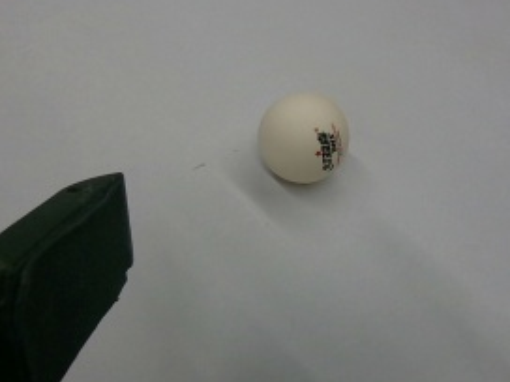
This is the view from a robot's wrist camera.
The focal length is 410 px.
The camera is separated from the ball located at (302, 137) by 16.2 centimeters.
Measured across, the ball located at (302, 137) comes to 3.8 centimeters.
